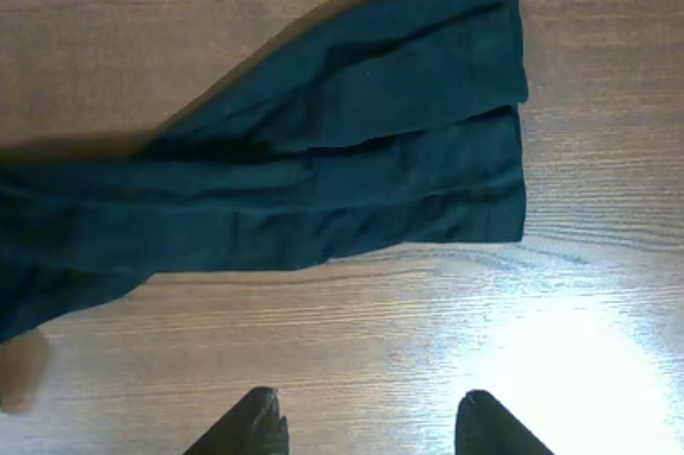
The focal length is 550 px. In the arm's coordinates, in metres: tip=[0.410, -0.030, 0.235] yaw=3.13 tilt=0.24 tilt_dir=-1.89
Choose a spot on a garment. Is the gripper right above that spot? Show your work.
Garment: at (346, 158)
Going straight down, the gripper lands at: (342, 197)
Gap right in the image ≈ 0.003 m
Gap up in the image ≈ 0.023 m
Image right, in the arm's axes = (cos(yaw), sin(yaw)) = (cos(3.13), sin(3.13)) = (-1.000, 0.012)
Image up, in the arm's axes = (-sin(yaw), cos(yaw)) = (-0.012, -1.000)
Move = gap right · image right + gap up · image up = 0.003 · (-1.000, 0.012) + 0.023 · (-0.012, -1.000) = (-0.003, -0.023) m
New position = tip + move = (0.410, -0.030) + (-0.003, -0.023) = (0.407, -0.053) m
Length of the move = √((-0.003)² + (-0.023)²) = 0.023 m
Lined up (within 0.02 m)? 0.023 ≥ 0.02, so no
